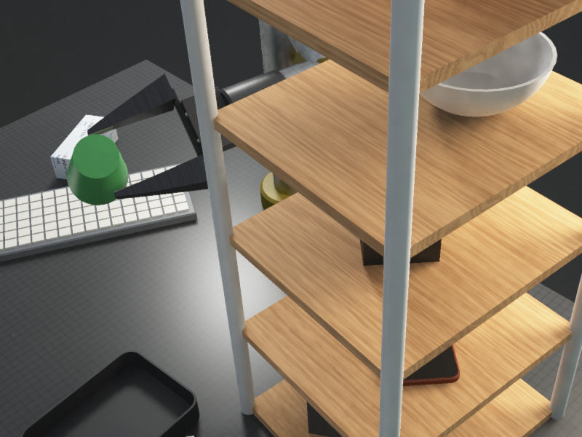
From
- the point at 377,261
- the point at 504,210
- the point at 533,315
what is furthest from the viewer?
the point at 533,315

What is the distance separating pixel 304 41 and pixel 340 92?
0.184 meters

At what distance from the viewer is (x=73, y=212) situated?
1.219 meters

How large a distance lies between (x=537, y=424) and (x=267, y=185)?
0.512 metres

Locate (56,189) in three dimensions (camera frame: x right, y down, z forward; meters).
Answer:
(-0.359, -0.044, 1.267)

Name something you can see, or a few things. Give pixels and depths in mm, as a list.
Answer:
- keyboard (83, 221): 1206 mm

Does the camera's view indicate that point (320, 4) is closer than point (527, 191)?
Yes

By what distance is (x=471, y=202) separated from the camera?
59.0cm

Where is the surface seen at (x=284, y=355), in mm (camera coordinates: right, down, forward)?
(-7, 138, 830)

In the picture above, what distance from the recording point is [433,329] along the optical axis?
0.673 m

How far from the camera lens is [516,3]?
536 mm

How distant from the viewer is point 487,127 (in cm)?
65.8

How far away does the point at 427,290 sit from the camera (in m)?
0.707

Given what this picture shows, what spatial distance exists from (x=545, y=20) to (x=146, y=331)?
2.257ft

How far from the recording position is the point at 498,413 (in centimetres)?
92.0

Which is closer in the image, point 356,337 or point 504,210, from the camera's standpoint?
point 356,337

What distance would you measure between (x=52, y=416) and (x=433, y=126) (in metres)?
0.558

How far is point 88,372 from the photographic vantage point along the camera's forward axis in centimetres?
100.9
